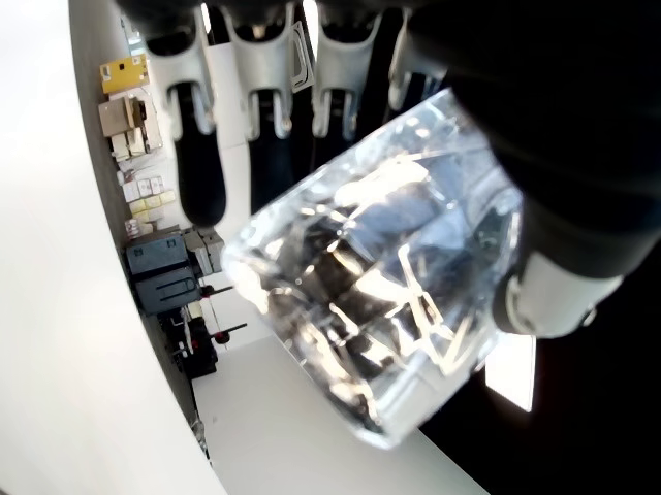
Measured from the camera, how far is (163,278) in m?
4.045

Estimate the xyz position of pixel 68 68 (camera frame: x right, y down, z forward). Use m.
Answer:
(-0.354, -0.249, 0.458)

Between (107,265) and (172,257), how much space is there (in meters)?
3.782

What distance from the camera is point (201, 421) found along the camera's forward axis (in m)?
4.401

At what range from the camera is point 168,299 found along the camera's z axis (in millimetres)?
4093

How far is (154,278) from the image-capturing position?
3999 millimetres

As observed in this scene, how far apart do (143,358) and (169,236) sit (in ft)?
12.284

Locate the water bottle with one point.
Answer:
(383,300)

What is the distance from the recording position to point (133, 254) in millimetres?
3927

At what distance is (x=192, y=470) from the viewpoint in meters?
0.653

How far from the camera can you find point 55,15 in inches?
16.43

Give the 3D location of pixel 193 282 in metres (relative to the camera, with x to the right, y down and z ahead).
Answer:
(-1.342, 0.322, 4.197)

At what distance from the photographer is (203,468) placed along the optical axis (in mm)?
668

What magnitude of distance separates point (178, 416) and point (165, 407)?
1.11 inches
